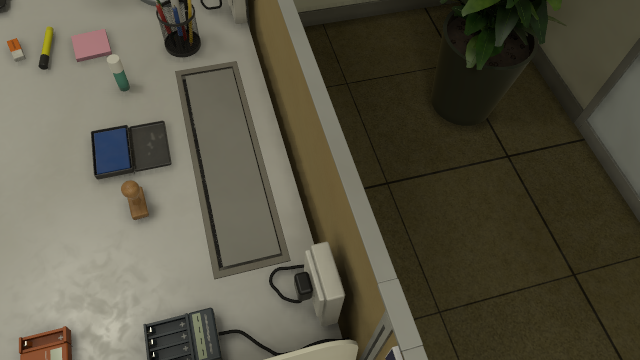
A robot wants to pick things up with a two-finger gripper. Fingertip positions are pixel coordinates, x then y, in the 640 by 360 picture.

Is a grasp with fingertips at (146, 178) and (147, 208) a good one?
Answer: No

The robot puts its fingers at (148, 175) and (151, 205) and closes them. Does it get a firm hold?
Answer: No

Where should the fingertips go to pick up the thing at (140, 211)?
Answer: [[118, 198], [147, 191]]

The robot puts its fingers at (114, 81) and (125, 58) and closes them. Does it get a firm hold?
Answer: Yes

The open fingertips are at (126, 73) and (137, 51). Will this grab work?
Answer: No

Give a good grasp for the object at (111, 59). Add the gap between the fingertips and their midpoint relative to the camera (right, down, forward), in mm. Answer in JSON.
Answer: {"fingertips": [[106, 72], [128, 66]], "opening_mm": 46, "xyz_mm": [-420, -230, 1071]}

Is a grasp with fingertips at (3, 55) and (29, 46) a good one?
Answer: Yes

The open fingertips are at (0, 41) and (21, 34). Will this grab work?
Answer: No

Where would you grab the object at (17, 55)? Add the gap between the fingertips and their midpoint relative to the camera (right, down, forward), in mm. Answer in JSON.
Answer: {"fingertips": [[5, 54], [27, 47]], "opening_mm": 47, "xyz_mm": [-679, -289, 1156]}

